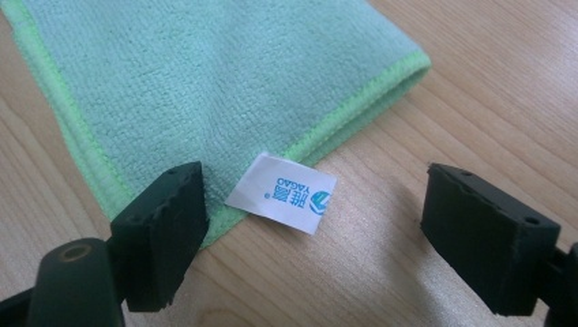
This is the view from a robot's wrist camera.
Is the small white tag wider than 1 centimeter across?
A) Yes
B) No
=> A
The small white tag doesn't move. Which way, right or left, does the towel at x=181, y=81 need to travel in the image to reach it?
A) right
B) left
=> A
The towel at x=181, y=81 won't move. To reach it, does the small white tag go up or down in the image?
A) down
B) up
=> B
